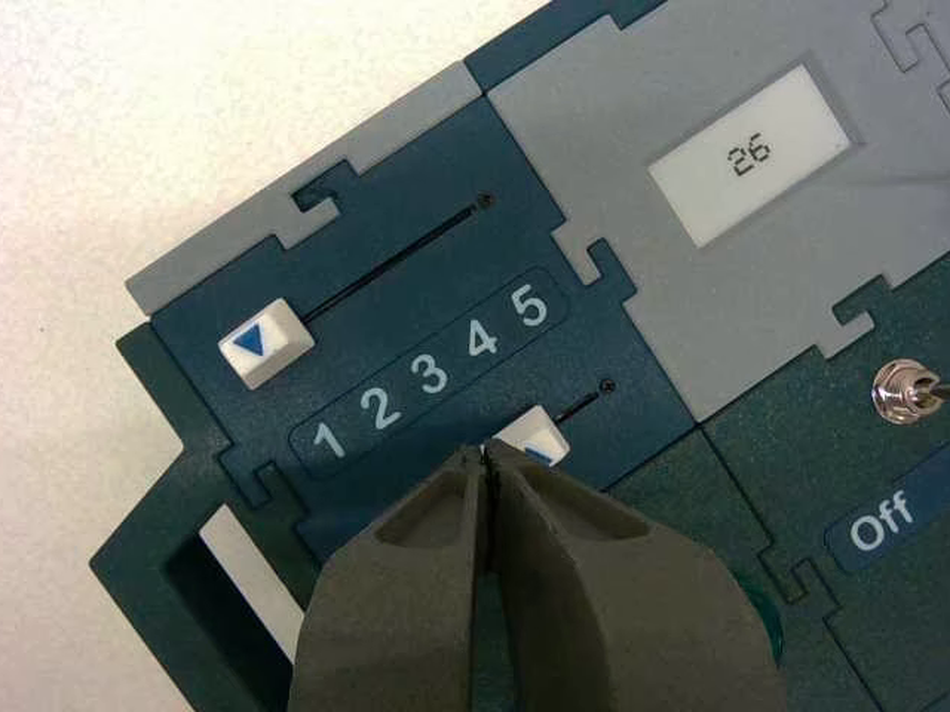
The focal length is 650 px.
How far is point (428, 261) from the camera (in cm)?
15.9
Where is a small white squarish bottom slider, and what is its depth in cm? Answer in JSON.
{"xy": [264, 344], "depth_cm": 14.3}
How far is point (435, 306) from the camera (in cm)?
15.9
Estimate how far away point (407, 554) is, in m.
0.084
